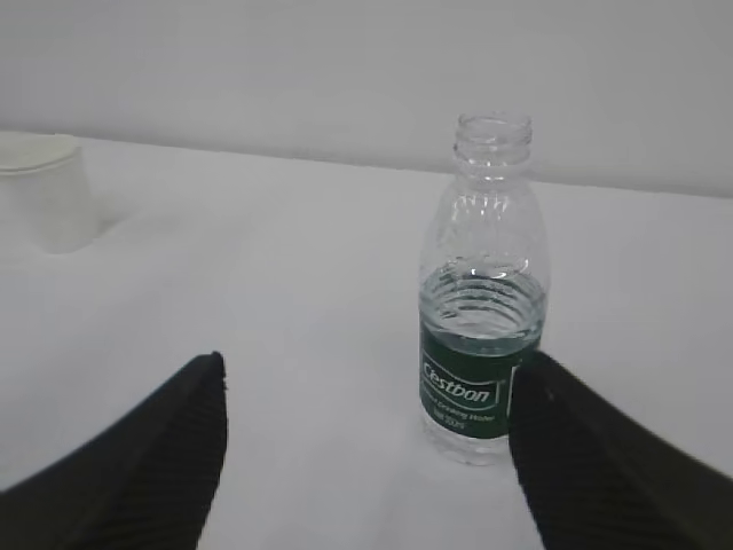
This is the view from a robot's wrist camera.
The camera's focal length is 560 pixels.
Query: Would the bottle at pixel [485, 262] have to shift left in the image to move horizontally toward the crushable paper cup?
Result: yes
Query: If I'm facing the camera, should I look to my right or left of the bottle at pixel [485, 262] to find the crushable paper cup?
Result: right
